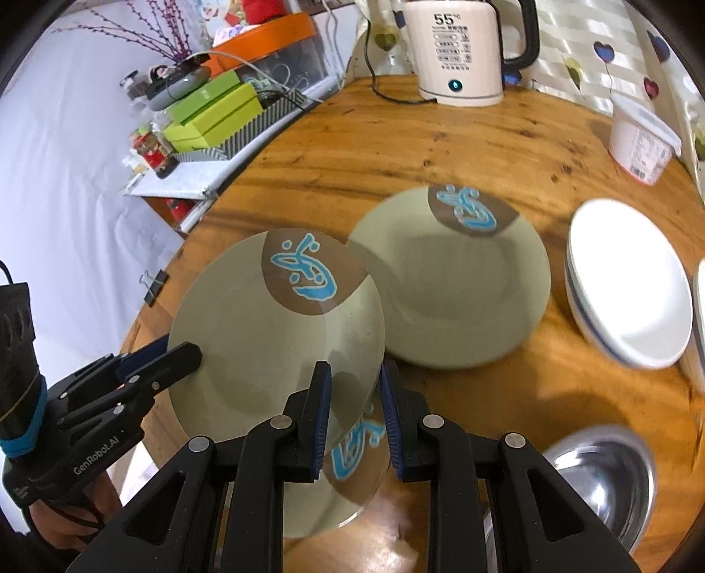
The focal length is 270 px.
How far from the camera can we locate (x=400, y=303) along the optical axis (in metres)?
0.180

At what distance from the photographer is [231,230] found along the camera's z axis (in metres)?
0.292

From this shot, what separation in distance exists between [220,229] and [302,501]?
30.4 centimetres

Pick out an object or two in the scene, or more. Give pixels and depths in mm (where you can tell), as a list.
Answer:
- steel bowl (604, 472)
- electric kettle (458, 49)
- blue fish motif (321, 291): 151 mm
- white tub (639, 141)
- matching plate (317, 507)
- blue band (585, 319)

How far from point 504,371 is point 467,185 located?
0.569ft

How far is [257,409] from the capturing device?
0.137m

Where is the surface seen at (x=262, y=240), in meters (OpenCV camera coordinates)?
(-0.060, -0.040, 0.173)

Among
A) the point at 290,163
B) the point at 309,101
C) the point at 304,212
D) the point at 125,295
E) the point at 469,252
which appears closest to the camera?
the point at 469,252

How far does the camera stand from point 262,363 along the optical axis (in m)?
0.147

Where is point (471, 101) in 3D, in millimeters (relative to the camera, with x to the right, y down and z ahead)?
(176, -292, 291)

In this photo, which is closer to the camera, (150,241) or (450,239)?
(450,239)

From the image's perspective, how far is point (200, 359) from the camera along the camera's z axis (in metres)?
0.152

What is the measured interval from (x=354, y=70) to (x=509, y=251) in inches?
21.47

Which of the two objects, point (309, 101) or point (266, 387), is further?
point (309, 101)

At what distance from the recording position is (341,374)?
0.127 m

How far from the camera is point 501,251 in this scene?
173mm

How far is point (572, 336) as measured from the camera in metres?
0.140

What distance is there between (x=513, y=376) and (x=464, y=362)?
0.040 m
